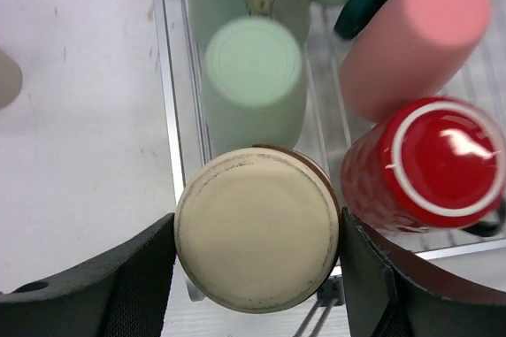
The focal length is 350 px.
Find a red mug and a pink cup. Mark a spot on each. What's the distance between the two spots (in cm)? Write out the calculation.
Red mug: pixel (431, 167), depth ≈ 20.1 cm
Pink cup: pixel (421, 36), depth ≈ 19.3 cm
Difference in the image plane ≈ 7.4 cm
Depth difference = 20.1 - 19.3 = 0.8 cm
Total distance = √(difference in the image plane² + depth difference²) = √(7.4² + 0.8²) = 7.4 cm
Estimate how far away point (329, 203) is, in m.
0.13
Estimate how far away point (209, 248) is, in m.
0.13
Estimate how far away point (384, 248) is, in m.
0.10
